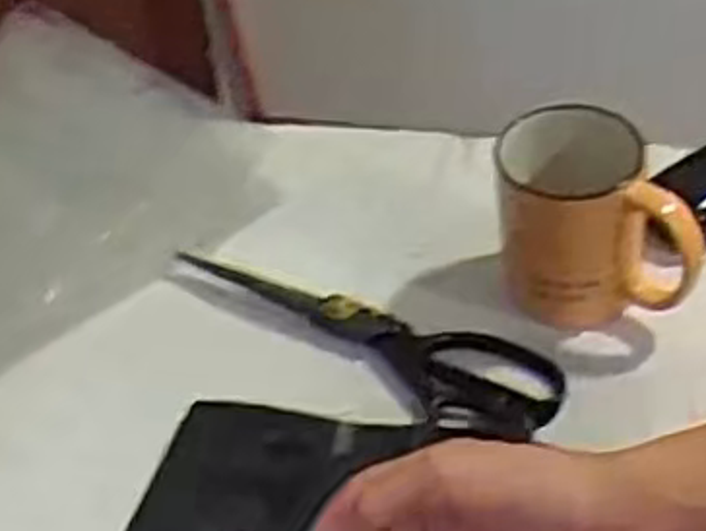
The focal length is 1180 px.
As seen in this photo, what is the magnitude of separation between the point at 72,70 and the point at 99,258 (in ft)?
0.54

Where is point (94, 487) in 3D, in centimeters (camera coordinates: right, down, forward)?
(-12.8, 11.0, 60.6)

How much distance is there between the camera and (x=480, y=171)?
2.394 ft

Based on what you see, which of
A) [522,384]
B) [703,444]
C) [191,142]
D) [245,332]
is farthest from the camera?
[191,142]

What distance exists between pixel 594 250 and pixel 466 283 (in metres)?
0.09

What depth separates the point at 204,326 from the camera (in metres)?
0.67

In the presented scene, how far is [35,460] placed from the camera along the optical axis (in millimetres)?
612

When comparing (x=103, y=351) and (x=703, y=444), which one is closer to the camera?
(x=703, y=444)

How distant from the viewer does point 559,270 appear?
1.965 ft

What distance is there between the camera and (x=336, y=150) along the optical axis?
747 millimetres

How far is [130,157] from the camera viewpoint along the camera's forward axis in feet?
2.44

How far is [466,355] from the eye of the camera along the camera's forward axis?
2.034ft

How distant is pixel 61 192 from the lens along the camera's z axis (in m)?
0.77

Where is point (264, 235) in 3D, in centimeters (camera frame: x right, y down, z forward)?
(-5.3, -1.8, 72.1)

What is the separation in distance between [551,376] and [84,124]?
14.33 inches

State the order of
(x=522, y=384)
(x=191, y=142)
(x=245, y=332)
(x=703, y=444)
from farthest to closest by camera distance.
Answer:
(x=191, y=142) → (x=245, y=332) → (x=522, y=384) → (x=703, y=444)

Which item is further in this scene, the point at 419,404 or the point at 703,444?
the point at 419,404

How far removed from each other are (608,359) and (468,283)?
9.3 centimetres

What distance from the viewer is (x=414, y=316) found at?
0.64 meters

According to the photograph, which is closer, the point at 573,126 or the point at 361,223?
the point at 573,126

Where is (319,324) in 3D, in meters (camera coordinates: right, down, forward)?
(-0.018, 0.032, 0.650)

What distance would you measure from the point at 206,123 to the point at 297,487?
0.29m

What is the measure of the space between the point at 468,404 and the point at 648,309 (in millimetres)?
107
